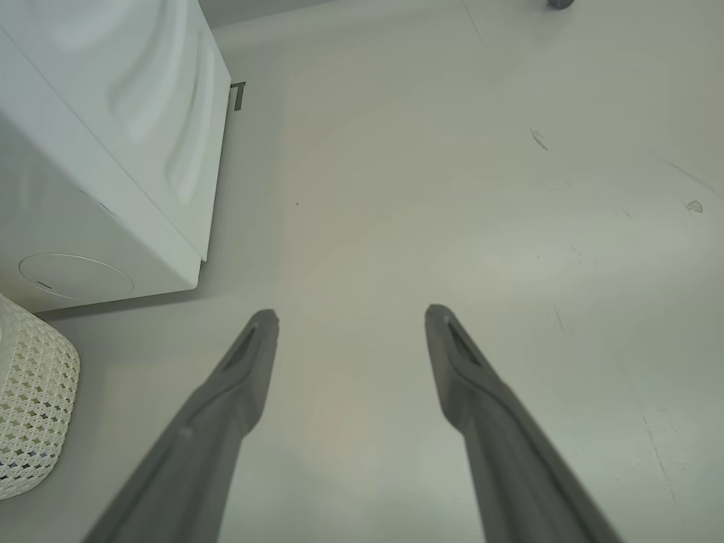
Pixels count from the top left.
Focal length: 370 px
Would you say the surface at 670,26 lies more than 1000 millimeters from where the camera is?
no
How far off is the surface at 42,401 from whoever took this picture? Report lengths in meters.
approximately 0.370 meters
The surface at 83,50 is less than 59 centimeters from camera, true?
yes
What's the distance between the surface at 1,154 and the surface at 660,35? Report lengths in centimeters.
approximately 87.9 centimeters
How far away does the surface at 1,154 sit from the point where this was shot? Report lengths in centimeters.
approximately 24.8 centimeters
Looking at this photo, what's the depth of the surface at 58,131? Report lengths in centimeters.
approximately 26.8 centimeters
